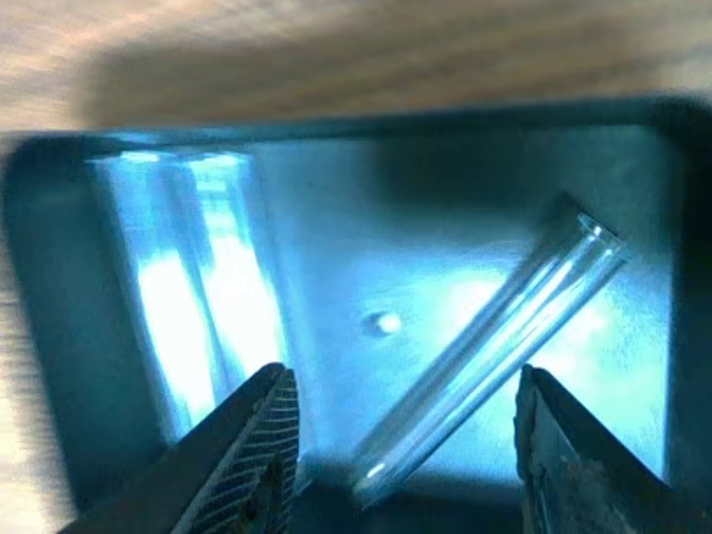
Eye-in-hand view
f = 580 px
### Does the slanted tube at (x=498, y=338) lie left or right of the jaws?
right

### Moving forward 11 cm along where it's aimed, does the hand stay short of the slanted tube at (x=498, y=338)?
no

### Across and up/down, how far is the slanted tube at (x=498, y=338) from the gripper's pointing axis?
right 2.6 cm / down 3.5 cm

